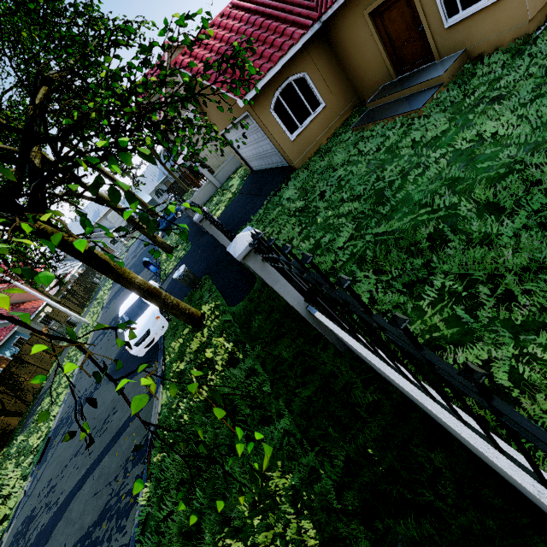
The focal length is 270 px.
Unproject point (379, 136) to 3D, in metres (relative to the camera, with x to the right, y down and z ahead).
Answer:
(3.15, -4.09, 8.16)

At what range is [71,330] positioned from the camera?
1.91 meters

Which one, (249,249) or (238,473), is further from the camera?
(238,473)

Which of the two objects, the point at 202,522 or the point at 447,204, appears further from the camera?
the point at 447,204

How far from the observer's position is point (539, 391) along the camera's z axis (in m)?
2.72

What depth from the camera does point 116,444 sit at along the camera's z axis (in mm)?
7551

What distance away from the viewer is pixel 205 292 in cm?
989

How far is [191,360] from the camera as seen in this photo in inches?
290

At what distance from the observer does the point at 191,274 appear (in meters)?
10.5

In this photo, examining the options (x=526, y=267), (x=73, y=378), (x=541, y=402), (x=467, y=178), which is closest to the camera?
(x=541, y=402)

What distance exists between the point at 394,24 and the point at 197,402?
38.5ft

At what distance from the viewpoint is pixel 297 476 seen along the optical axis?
3619 mm

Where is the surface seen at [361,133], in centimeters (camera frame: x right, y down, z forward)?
(292, -461, 903)

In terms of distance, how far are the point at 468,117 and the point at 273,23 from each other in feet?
26.6

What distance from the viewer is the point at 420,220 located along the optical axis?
530 cm

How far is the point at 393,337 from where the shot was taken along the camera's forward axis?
124 centimetres

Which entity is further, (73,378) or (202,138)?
(73,378)

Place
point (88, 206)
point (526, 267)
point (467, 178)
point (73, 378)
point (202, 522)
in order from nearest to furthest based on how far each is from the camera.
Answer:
point (526, 267) < point (202, 522) < point (467, 178) < point (73, 378) < point (88, 206)

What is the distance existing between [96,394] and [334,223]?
11563 millimetres

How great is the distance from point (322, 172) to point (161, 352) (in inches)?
331

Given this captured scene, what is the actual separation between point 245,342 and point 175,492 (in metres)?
3.00

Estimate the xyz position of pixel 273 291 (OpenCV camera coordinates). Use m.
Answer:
(-0.01, 0.48, 7.17)

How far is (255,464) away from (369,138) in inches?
355
